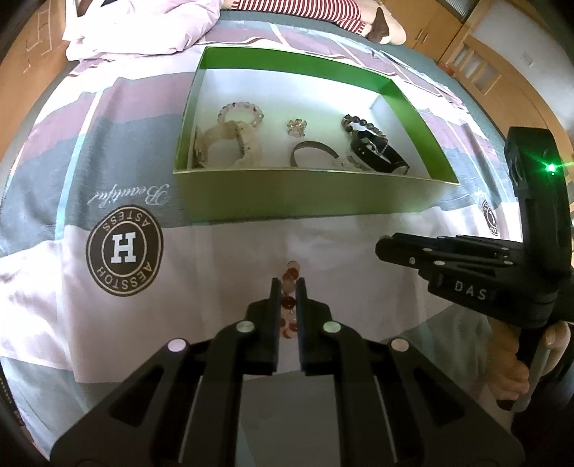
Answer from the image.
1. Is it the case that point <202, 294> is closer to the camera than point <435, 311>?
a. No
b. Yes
b
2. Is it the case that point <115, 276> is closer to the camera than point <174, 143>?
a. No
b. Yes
b
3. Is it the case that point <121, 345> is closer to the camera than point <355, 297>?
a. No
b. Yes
b
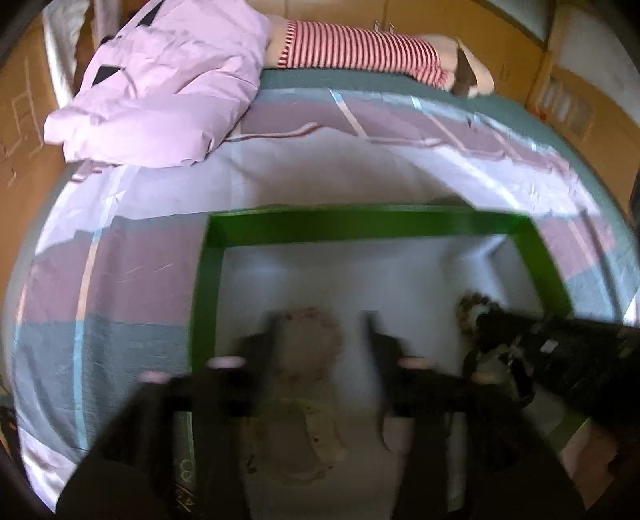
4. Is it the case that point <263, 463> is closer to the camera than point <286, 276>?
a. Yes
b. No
a
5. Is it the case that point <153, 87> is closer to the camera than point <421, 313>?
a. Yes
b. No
b
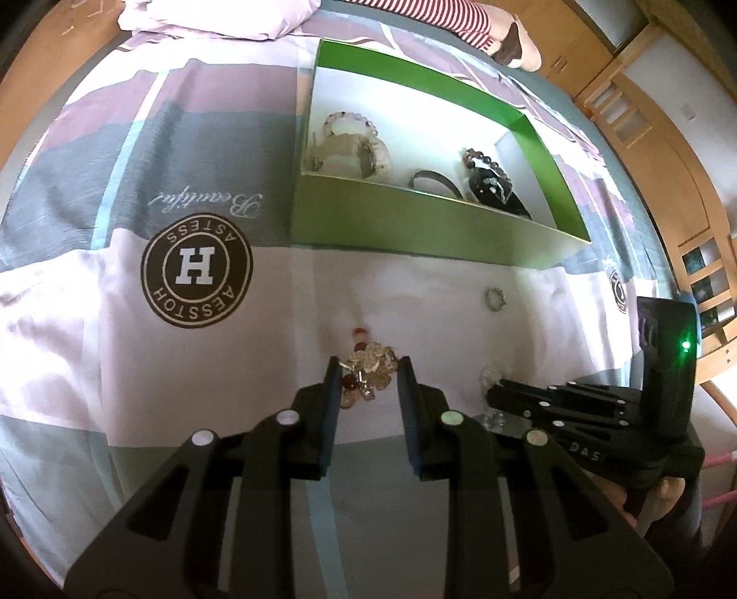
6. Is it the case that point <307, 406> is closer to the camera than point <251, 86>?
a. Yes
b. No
a
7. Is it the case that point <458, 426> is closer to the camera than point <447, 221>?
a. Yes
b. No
a
